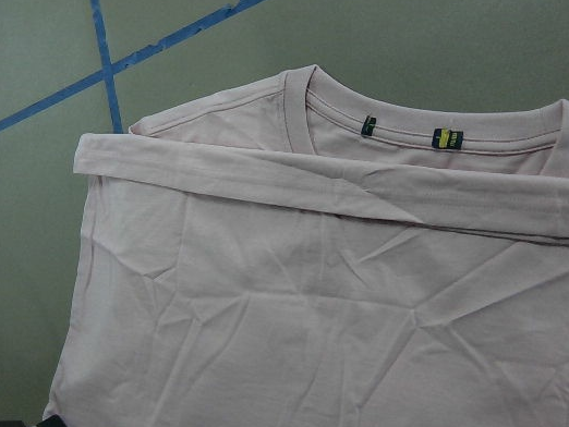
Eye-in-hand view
How far is the point at (x=228, y=15) from where the picture was taken? Reply in plain English. -> The camera depth at the point at (x=228, y=15) is 381 mm.
Would you say the point at (x=363, y=102) is behind the point at (x=159, y=10), depth-wise, from the camera's view? -> no
what is distance of the point at (x=24, y=180) to the camera
Reply in plain English. -> From the lens, the point at (x=24, y=180) is about 472 mm away.
Depth to the point at (x=398, y=406), please. Reply in plain English. -> From where the picture was taken, the point at (x=398, y=406) is about 317 mm away.
